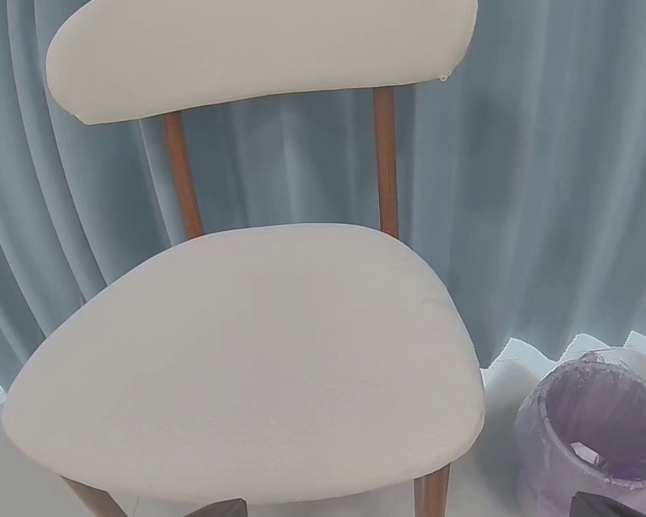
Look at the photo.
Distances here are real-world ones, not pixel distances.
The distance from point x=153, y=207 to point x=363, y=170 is 356 mm.
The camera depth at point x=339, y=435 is 174 mm.
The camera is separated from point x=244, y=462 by 170 mm.
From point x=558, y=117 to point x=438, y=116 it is 231 mm.
